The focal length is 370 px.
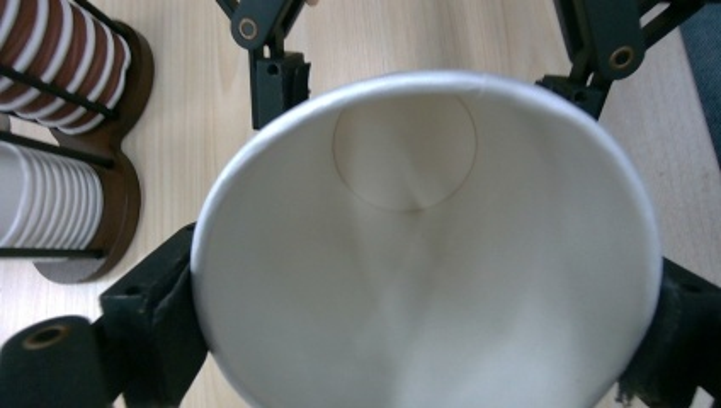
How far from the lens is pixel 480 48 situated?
202 millimetres

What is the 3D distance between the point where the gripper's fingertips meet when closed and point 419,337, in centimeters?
3.4

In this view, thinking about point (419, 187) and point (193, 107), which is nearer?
point (419, 187)

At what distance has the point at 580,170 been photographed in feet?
0.208

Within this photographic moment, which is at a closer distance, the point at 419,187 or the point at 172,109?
the point at 419,187

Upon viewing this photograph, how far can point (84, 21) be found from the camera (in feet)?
0.803

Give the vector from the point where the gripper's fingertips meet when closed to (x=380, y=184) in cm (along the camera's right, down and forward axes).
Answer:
(-0.3, -1.5, 2.0)

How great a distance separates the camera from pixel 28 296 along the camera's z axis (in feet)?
0.949

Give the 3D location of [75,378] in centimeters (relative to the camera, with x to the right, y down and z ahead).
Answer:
(-3.8, 2.3, 4.9)

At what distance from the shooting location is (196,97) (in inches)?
10.41

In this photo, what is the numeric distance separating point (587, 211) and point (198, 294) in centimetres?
7.3

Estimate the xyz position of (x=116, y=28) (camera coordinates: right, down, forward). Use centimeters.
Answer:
(-18.2, -13.2, 27.3)

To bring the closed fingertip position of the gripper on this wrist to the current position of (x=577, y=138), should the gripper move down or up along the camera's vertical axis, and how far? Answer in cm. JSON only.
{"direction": "up", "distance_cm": 1.8}

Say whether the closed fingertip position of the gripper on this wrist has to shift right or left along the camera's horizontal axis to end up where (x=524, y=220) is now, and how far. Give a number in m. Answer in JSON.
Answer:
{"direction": "right", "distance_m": 0.029}

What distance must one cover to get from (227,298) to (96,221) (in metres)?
0.241

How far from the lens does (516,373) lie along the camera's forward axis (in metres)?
0.079

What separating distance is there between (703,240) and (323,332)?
0.561 ft

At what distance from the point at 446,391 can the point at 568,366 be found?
0.088ft

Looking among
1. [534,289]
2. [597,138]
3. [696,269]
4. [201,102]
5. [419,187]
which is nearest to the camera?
[597,138]

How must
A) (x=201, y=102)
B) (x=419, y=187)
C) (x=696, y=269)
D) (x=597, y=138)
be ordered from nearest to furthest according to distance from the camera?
(x=597, y=138), (x=419, y=187), (x=696, y=269), (x=201, y=102)

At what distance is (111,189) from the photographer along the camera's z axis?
0.857 ft

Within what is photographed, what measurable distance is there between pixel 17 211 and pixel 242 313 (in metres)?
0.226

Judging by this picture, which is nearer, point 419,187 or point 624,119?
point 419,187

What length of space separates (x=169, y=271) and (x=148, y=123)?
0.845 feet

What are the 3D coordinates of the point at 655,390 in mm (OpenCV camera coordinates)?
(49, 31, 61)

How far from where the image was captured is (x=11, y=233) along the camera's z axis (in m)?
0.215

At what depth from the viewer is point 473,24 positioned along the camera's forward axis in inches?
8.10
